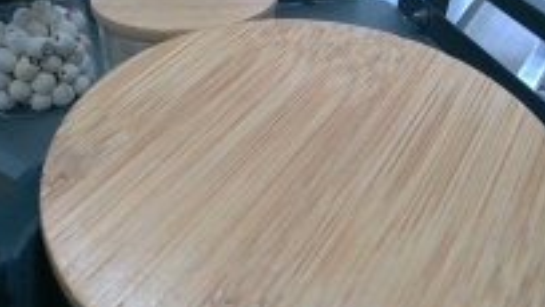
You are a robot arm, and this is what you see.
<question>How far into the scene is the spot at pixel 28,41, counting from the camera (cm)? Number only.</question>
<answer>26.7</answer>
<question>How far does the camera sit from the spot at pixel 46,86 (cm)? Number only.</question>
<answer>28.2</answer>
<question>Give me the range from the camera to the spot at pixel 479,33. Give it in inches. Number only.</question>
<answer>75.7</answer>
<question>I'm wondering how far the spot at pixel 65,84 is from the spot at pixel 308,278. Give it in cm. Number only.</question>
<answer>26.2</answer>
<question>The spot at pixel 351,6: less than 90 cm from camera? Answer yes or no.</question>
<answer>Yes</answer>
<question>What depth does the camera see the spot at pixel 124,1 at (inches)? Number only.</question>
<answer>7.8</answer>
